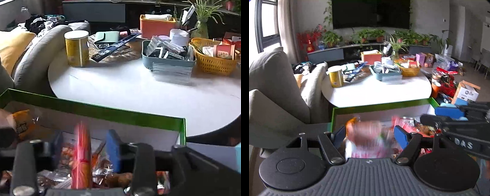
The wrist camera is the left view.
point [58, 118] camera depth: 30.6 cm
range to point [24, 124]: 27.6 cm
distance between point [58, 118] and point [116, 95]: 29.3 cm
depth to point [98, 111]: 28.4 cm
point [224, 93] distance from lens: 61.3 cm
